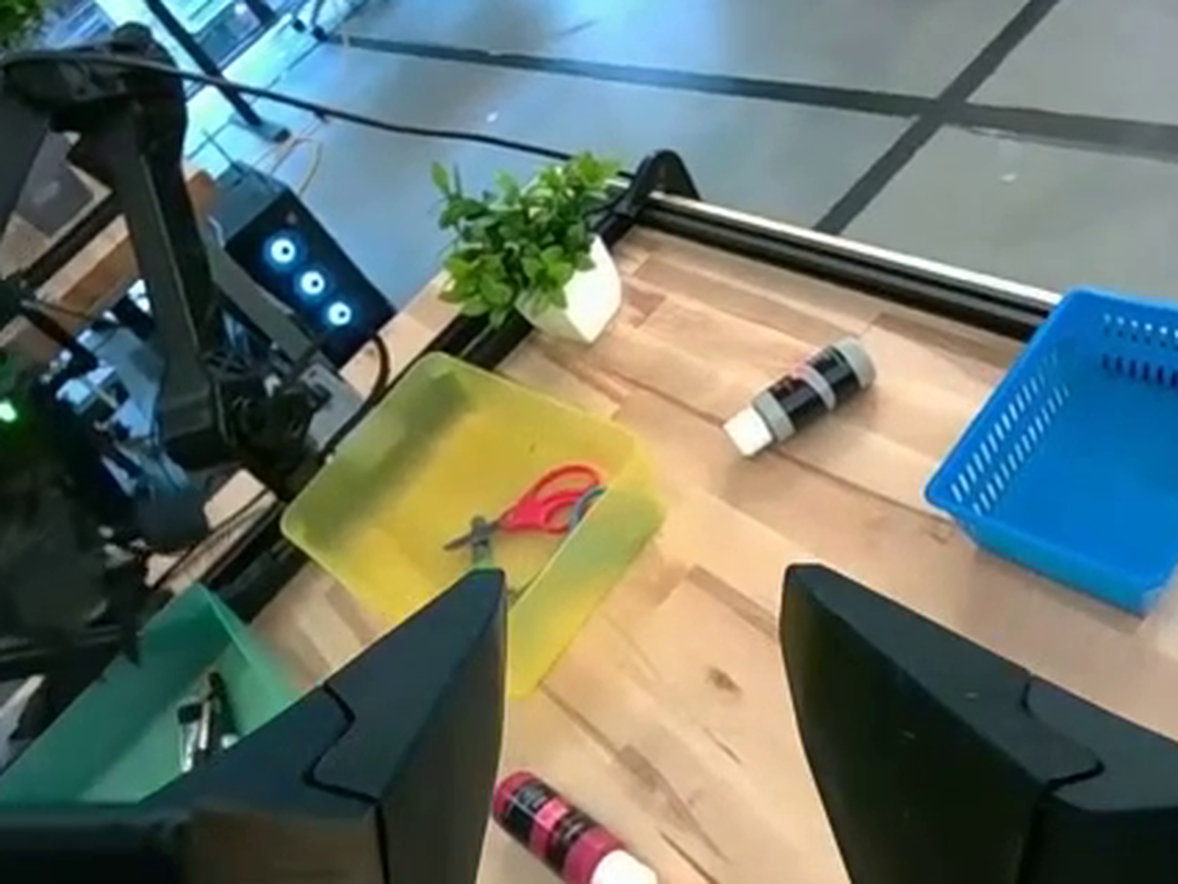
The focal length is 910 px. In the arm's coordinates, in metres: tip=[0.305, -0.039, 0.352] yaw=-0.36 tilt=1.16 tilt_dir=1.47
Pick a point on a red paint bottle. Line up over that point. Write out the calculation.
Red paint bottle: at (541, 818)
Going straight down, the gripper lands: below the image
Gap right in the image ≈ -0.222 m
Gap up in the image ≈ 0.118 m
Image right, in the arm's axes = (cos(yaw), sin(yaw)) = (cos(-0.36), sin(-0.36)) = (0.936, -0.352)
Image up, in the arm's axes = (-sin(yaw), cos(yaw)) = (0.352, 0.936)
Move = gap right × image right + gap up × image up = -0.222 × (0.936, -0.352) + 0.118 × (0.352, 0.936) = (-0.166, 0.189) m
Target = tip + move = (0.305, -0.039) + (-0.166, 0.189) = (0.139, 0.150) m
Length of the move = √((-0.166)² + 0.189²) = 0.252 m
Lined up before moving (within 0.02 m)? 0.252 ≥ 0.02, so no
